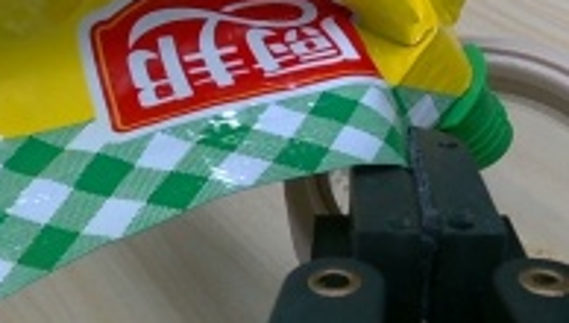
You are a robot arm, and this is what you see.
<question>Depth reading at the surface at (153,95)? Give it in mm.</question>
<answer>It's 95 millimeters away.</answer>
<question>Depth reading at the surface at (171,195)? Give it in mm.</question>
<answer>It's 89 millimeters away.</answer>
<question>Depth reading at the surface at (215,98)? Give it in mm.</question>
<answer>It's 94 millimeters away.</answer>
